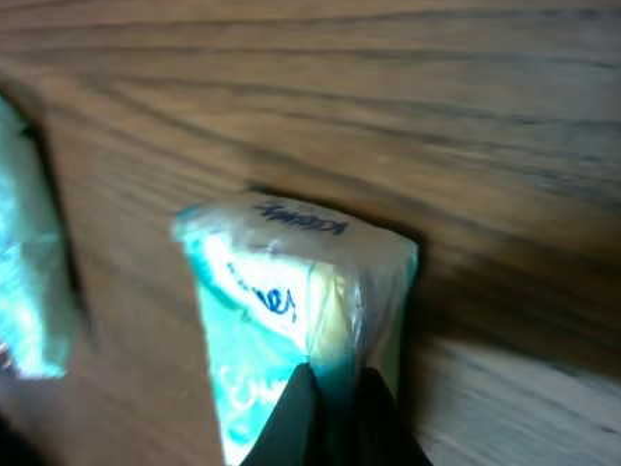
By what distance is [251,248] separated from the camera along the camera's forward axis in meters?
0.096

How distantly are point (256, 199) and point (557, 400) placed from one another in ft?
0.262

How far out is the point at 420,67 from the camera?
7.9cm

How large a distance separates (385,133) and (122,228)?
0.393ft

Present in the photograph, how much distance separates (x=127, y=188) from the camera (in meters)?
0.159

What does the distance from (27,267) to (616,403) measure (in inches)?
8.22

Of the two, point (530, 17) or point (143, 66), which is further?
point (143, 66)

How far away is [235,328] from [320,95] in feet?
0.184

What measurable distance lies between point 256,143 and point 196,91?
0.023 meters

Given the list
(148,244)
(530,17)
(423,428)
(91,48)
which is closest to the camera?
(530,17)

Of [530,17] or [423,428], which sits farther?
[423,428]

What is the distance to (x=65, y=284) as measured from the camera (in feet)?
0.698

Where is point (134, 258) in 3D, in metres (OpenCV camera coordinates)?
(-0.065, 0.009, 0.175)

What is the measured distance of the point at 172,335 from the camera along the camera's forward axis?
0.181 m

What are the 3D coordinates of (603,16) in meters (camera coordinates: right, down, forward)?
(0.041, -0.030, 0.059)

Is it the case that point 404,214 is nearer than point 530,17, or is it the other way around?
point 530,17

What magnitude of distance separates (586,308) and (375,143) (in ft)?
0.162

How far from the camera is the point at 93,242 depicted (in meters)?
0.194

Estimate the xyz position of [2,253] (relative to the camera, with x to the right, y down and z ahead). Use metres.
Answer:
(-0.124, 0.008, 0.194)

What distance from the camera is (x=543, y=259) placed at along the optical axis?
0.077 m

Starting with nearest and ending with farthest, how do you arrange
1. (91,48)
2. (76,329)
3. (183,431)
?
(91,48) < (183,431) < (76,329)

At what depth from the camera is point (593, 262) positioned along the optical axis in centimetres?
7.2

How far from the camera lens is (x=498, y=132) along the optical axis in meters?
0.074
